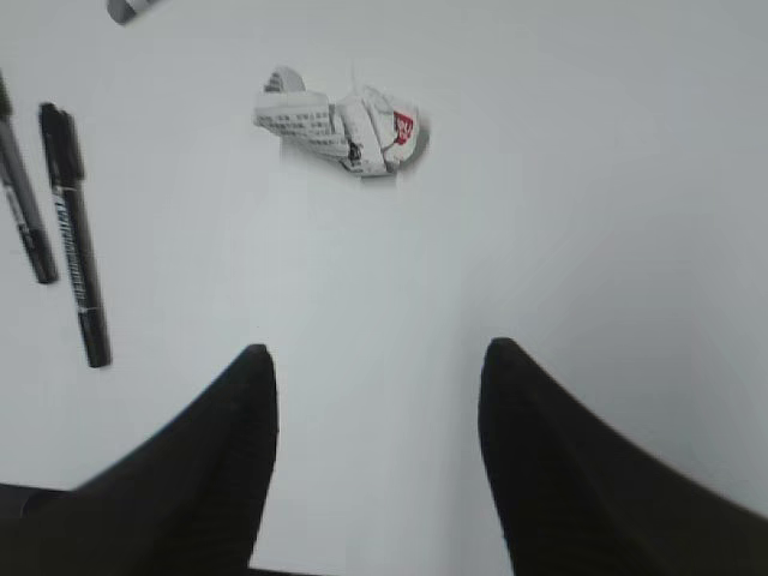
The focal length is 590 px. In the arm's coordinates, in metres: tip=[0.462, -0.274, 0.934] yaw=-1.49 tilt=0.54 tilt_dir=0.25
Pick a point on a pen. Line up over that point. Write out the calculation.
Pen: pixel (60, 143)
Going straight down, the gripper lands at: (407, 355)
Offset right in the picture ≈ -0.170 m
Offset up in the picture ≈ 0.104 m
Picture right, in the arm's axes = (cos(yaw), sin(yaw)) = (cos(-1.49), sin(-1.49)) = (0.081, -0.997)
Picture up, in the arm's axes = (-sin(yaw), cos(yaw)) = (0.997, 0.081)
Move = offset right × picture right + offset up × picture up = -0.170 × (0.081, -0.997) + 0.104 × (0.997, 0.081) = (0.090, 0.178) m
Goal = tip + move = (0.462, -0.274) + (0.090, 0.178) = (0.552, -0.096) m
Distance to move = √(0.090² + 0.178²) = 0.199 m
Lined up to begin with (within 0.02 m)? 0.199 ≥ 0.02, so no
